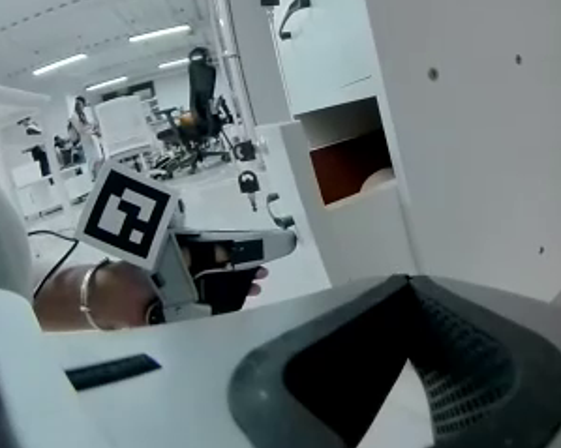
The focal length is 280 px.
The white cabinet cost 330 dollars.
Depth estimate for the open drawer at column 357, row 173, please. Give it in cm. Around 44.4 cm
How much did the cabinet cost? The cabinet cost 330 dollars.
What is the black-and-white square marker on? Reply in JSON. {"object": "black-and-white square marker", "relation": "on", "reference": "hand-held gripper"}
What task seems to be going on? Someone seems to be using hand-held grippers to open or close a drawer.
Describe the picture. A gripper's-eye view shows a hand with another gripper carrying a black-and-white marker, near a white cabinet with an open drawer, in a bright room with an office chair behind.
